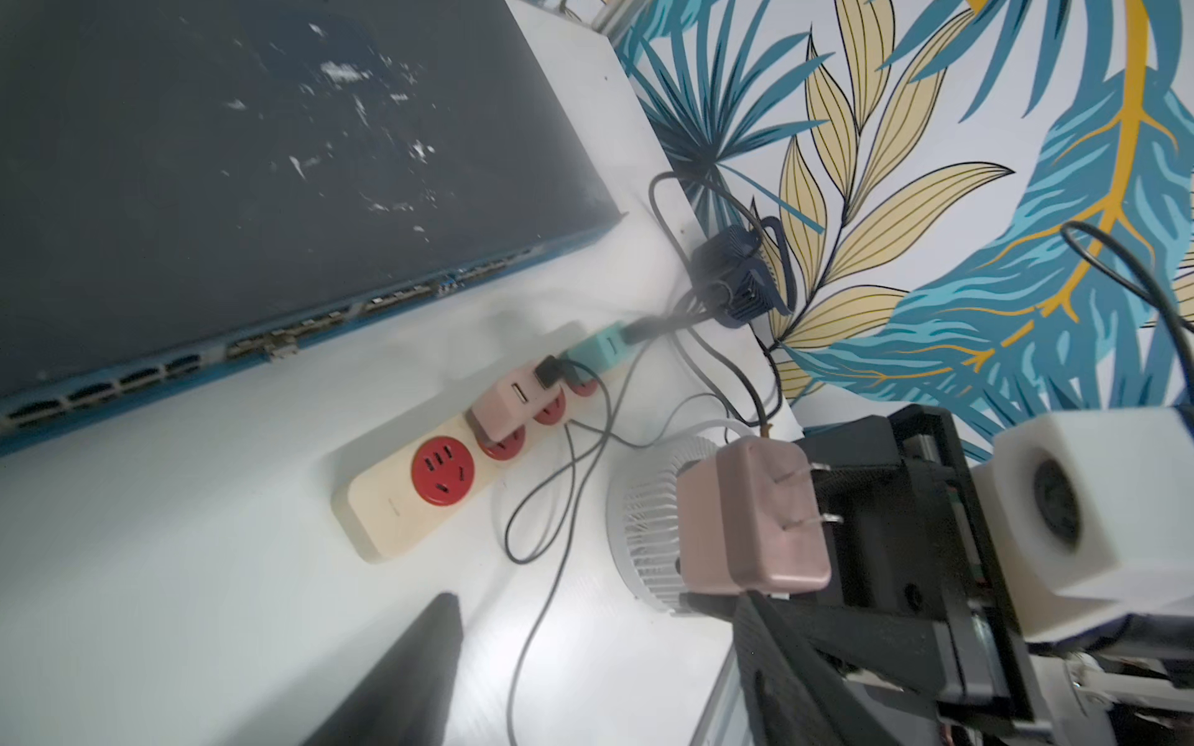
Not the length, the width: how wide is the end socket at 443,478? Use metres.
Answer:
Approximately 0.035 m.
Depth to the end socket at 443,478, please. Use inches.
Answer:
Maybe 9.3 in.
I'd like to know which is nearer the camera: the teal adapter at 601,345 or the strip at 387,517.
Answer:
The strip sits closer.
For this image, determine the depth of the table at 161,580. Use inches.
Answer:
Depth: 6.9 in.
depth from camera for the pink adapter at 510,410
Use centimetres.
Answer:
I'd estimate 22.8 cm.
